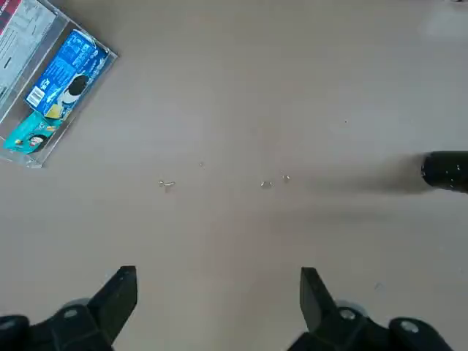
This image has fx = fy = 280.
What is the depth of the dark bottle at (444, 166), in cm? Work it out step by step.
Actual span ≈ 8.1 cm
Endpoints: (444, 151), (444, 189)
Span in pixels = 189 − 151 = 38 px
Distance = focal length × actual span ÷ span in pixels = 280 × 8.1 ÷ 38 = 59.7 cm
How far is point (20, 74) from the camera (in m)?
0.538
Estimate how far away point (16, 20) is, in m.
0.469
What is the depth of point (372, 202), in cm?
65.8
